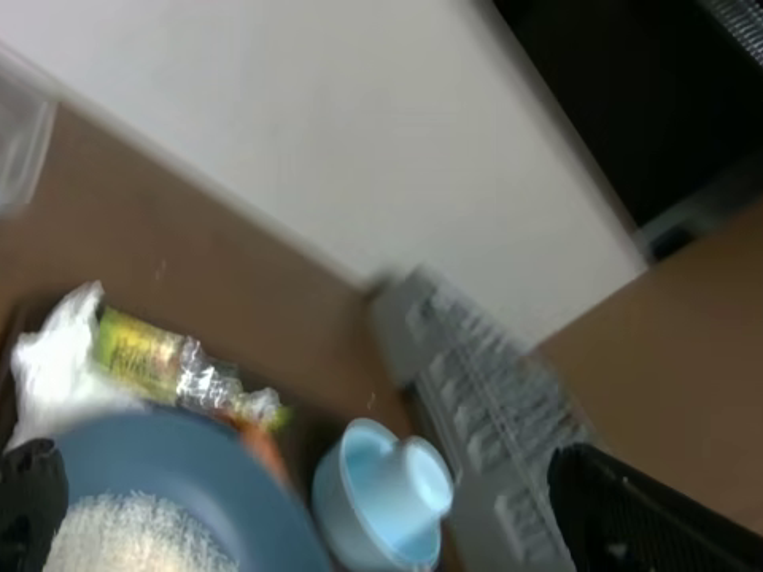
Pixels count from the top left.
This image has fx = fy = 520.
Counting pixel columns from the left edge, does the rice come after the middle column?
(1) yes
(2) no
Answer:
2
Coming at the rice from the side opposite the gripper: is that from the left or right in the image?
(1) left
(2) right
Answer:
1
